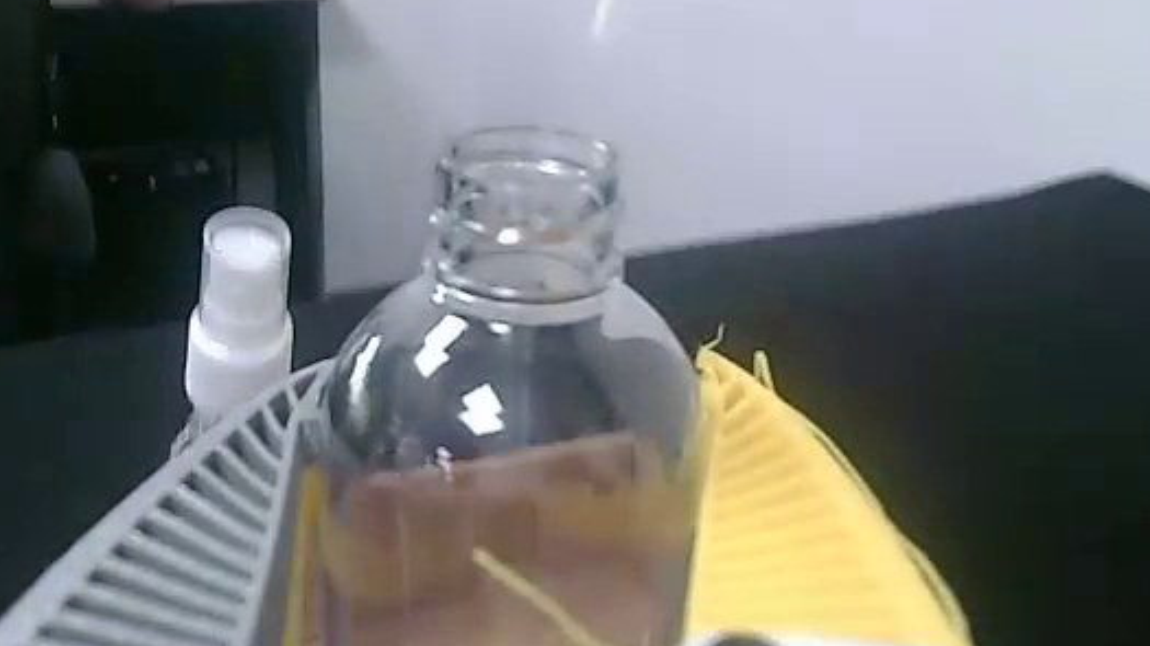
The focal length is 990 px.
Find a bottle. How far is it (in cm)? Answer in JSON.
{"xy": [504, 434], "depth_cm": 10.1}
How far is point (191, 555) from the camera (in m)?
0.09
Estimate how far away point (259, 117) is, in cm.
175.3
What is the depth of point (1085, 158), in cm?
78.7
